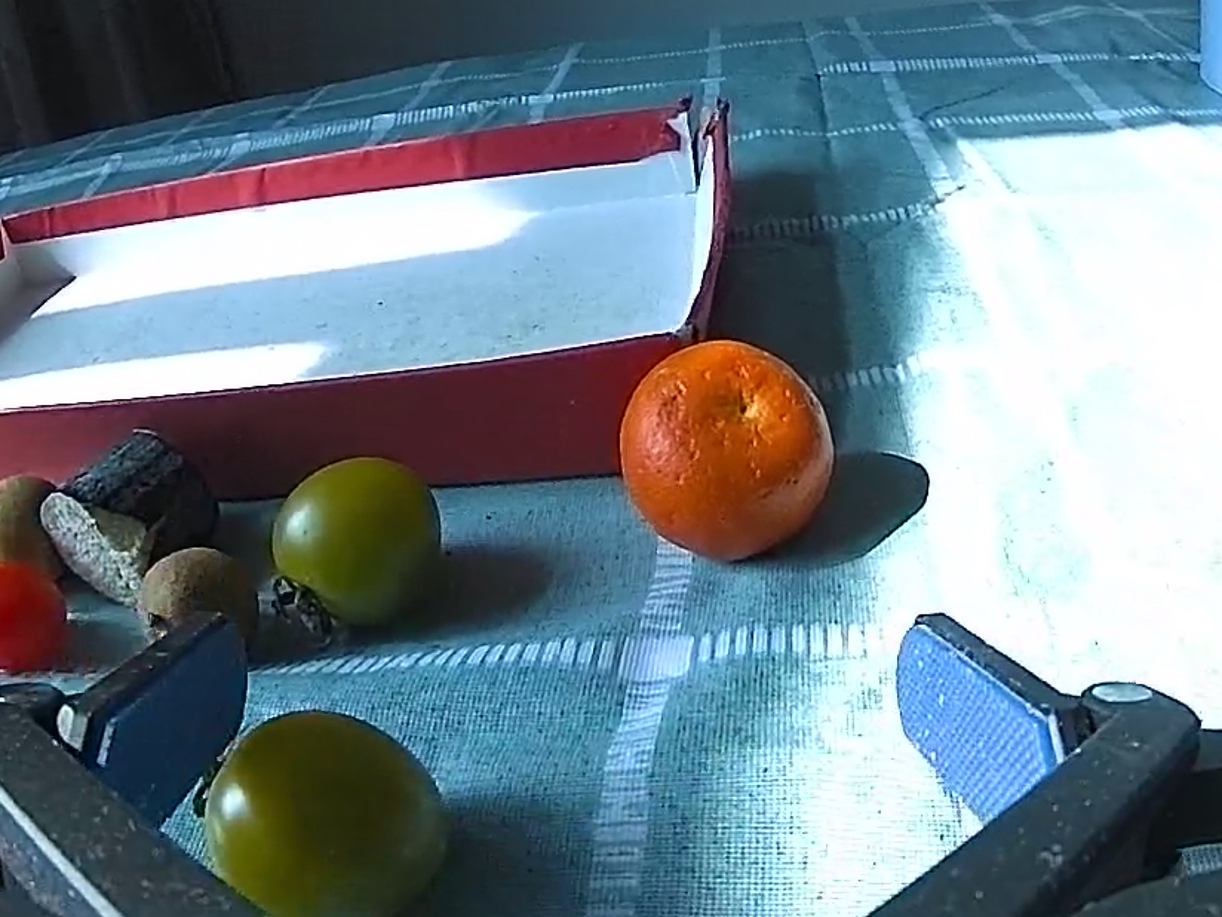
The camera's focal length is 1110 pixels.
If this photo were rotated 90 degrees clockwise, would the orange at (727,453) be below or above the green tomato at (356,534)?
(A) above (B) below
B
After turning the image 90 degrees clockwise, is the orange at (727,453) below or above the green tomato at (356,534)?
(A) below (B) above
A
